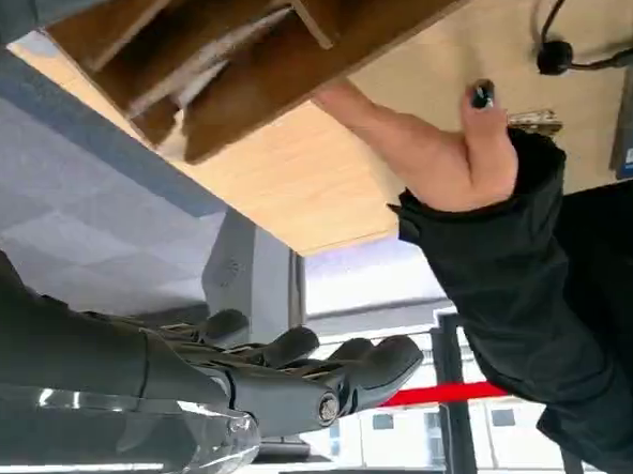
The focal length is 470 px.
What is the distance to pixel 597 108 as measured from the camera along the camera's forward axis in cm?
41.5

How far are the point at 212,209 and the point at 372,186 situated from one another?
1.690 metres

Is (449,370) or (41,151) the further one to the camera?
(449,370)

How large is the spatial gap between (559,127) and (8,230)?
2.620 meters

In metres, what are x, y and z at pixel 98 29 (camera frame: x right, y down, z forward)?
(-0.101, -0.096, 0.207)

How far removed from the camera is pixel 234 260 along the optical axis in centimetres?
141.1

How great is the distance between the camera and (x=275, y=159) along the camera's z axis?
1.540 ft

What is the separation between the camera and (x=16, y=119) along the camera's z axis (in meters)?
1.532

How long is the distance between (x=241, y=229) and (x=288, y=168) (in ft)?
3.220

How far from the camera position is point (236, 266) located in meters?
1.394

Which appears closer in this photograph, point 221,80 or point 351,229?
point 221,80

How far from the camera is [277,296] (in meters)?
1.448

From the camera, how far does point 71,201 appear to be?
6.715ft

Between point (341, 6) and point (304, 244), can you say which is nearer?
point (341, 6)

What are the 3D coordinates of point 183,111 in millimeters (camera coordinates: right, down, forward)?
(-73, -69, 250)

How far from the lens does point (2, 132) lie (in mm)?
1592

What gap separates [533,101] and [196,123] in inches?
11.95
